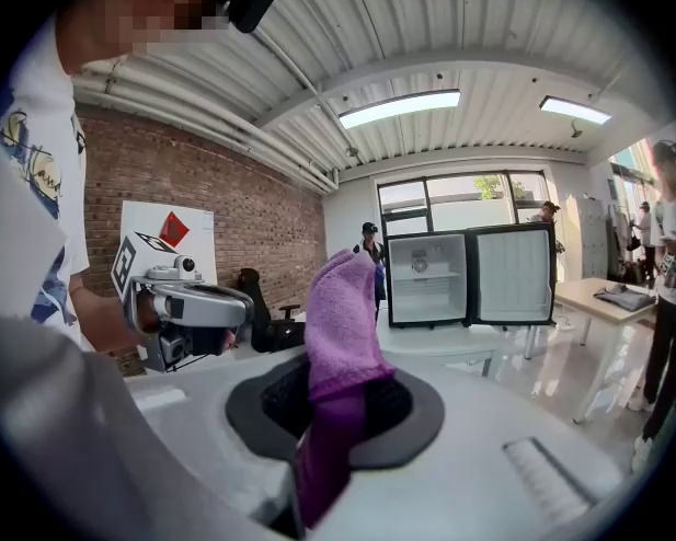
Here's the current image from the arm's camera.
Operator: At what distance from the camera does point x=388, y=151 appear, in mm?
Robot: 2243mm
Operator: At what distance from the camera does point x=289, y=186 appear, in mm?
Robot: 2242mm
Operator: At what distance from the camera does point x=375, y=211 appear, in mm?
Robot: 2822mm
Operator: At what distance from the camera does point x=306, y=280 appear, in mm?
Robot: 2548mm
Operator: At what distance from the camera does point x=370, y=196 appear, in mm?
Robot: 2814mm
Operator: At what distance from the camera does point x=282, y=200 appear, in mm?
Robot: 2098mm
